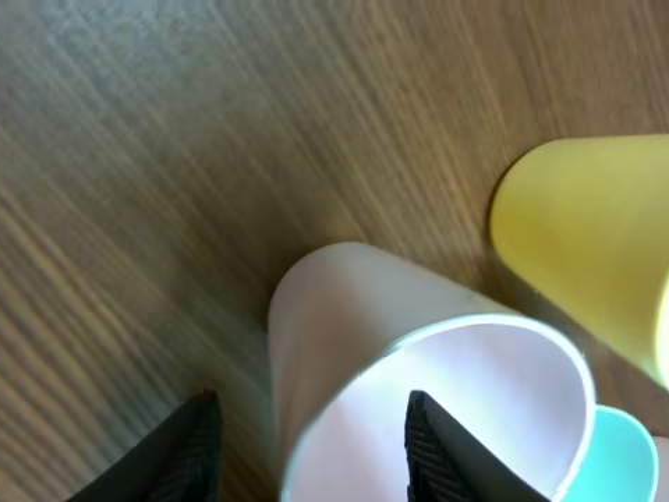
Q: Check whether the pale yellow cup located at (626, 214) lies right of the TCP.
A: Yep
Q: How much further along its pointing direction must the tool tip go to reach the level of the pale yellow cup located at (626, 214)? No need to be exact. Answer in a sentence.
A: Looking down the gripper's axis, the fingertips are behind the pale yellow cup located at (626, 214) by 38 millimetres.
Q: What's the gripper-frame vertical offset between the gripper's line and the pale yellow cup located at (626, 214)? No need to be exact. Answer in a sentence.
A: On the wrist cam picture, the pale yellow cup located at (626, 214) is away from where the fingers aim, vertically, by 30 millimetres up.
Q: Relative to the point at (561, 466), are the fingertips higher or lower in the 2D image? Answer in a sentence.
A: The fingertips are higher in the 2D image.
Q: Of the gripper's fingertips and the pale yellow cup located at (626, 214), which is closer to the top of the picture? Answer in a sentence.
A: The pale yellow cup located at (626, 214) is nearer the top of the picture than the gripper's fingertips.
